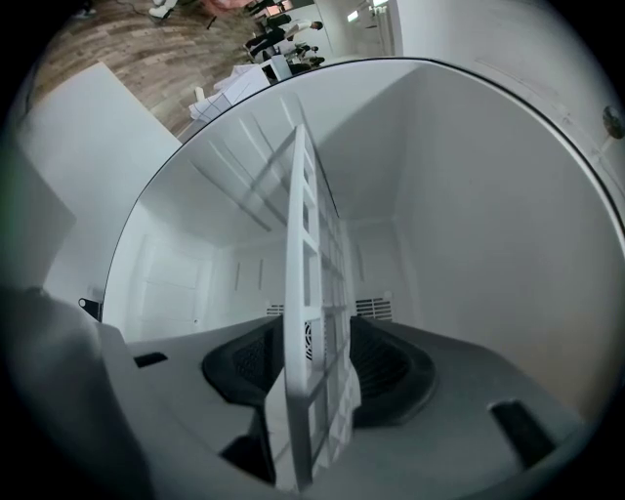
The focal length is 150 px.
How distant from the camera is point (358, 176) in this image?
160 mm

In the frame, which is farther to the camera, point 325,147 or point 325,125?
point 325,147

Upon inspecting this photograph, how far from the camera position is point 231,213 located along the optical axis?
20.8 centimetres

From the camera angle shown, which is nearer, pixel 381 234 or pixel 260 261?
pixel 381 234

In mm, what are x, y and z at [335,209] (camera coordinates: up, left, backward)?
(56, -28, -214)

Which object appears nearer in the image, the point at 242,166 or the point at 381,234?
the point at 242,166

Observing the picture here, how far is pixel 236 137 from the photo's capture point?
109 millimetres

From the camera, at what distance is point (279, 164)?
0.14m

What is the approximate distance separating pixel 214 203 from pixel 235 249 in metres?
0.13

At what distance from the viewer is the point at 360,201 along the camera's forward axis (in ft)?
0.66

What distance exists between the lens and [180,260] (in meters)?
0.22

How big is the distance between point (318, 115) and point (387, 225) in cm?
18.6

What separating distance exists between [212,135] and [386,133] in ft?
0.53

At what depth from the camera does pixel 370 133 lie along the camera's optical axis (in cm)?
11.3

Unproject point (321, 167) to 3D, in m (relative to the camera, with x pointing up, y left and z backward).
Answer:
(0.087, -0.005, -0.150)

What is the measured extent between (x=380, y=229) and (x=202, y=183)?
0.26m

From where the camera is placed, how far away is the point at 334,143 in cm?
12.4
